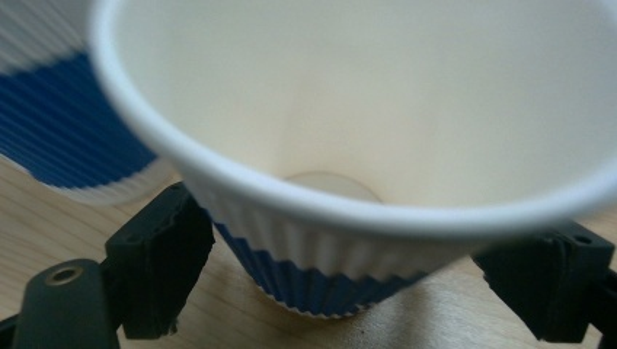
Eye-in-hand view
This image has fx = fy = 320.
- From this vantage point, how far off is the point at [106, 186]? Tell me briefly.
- The point at [106, 186] sits about 117 millimetres away.
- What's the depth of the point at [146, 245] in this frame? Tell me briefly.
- Somewhere near 61 millimetres.
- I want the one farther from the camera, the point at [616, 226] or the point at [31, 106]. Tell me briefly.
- The point at [616, 226] is further away.
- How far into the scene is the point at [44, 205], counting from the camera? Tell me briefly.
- Estimated at 129 millimetres.
